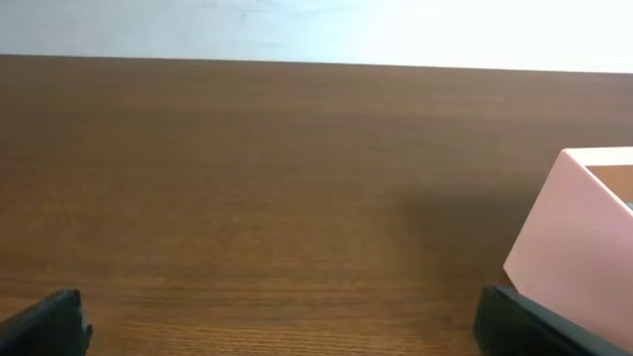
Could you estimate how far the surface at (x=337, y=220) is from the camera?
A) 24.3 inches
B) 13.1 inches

B) 13.1 inches

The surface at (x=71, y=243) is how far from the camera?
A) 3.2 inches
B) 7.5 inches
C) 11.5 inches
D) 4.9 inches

C) 11.5 inches

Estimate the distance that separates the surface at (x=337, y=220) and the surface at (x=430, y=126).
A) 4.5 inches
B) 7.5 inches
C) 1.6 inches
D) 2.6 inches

B) 7.5 inches

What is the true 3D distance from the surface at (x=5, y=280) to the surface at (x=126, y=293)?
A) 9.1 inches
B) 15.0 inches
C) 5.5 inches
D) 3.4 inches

D) 3.4 inches

